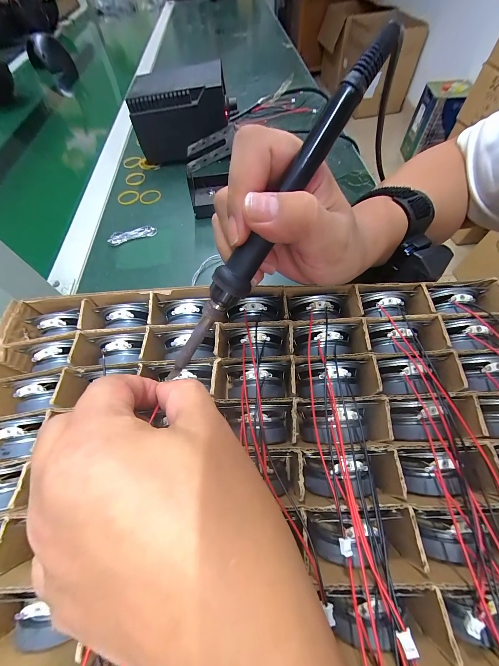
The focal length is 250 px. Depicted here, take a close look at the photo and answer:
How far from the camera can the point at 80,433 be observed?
89 millimetres

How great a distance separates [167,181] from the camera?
399 millimetres

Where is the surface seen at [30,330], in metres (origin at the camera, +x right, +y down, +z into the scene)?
(-0.191, -0.002, 0.219)

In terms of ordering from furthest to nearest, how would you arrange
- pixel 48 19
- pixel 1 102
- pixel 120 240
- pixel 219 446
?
pixel 48 19 → pixel 1 102 → pixel 120 240 → pixel 219 446

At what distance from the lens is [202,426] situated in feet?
0.363

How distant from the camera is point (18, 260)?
0.225 m

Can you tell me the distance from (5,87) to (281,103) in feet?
2.165

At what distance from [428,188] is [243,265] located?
0.239 m

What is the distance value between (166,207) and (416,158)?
0.310 meters

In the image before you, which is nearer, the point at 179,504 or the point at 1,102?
the point at 179,504

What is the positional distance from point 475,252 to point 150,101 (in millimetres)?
455

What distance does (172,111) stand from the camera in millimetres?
355

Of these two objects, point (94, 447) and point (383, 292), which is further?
point (383, 292)

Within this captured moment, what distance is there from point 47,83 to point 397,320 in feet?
3.682

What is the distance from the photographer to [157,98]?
1.099 feet

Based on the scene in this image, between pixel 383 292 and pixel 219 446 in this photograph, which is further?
pixel 383 292

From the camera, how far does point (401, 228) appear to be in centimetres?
21.7

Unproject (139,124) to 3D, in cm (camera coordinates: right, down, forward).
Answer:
(-16.1, -30.5, 36.6)

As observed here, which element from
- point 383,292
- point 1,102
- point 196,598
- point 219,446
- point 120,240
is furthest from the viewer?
point 1,102

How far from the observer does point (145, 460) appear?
87mm

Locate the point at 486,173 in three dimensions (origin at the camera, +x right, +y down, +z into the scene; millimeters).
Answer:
(217, -145, 229)

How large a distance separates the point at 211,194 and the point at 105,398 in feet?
1.144

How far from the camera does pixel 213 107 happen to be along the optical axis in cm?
36.8
